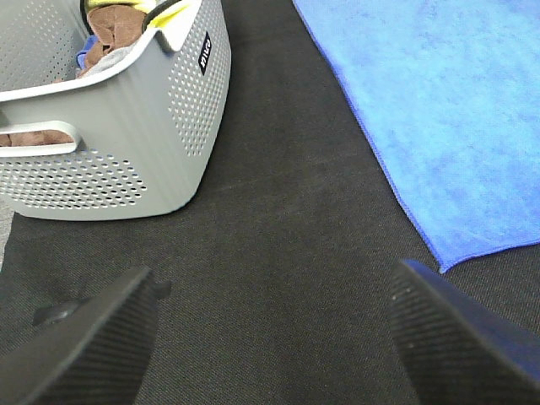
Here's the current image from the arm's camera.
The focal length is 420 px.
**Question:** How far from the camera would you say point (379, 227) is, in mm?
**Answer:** 410 millimetres

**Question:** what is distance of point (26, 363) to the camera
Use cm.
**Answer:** 7.2 centimetres

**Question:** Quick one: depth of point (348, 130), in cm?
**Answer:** 49.9 centimetres

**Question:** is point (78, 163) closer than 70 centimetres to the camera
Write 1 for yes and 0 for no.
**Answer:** 1

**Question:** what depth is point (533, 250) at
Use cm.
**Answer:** 37.3 centimetres

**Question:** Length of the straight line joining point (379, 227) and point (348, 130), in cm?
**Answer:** 14.0 centimetres

